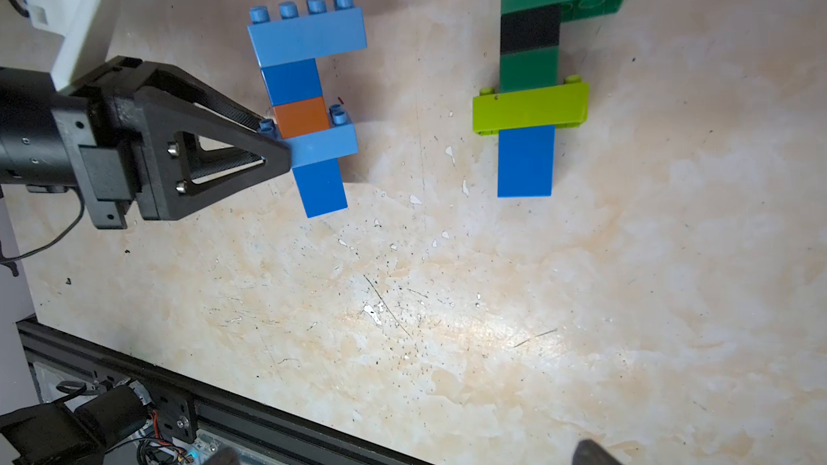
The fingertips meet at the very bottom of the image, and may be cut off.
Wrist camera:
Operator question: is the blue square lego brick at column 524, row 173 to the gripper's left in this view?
no
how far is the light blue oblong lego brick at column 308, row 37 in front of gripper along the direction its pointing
Approx. 16.8 cm.
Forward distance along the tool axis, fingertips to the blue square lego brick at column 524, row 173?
Approximately 14.7 cm.
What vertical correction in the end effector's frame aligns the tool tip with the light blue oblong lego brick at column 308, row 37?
11.4 cm up.
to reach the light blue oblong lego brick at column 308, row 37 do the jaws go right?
no
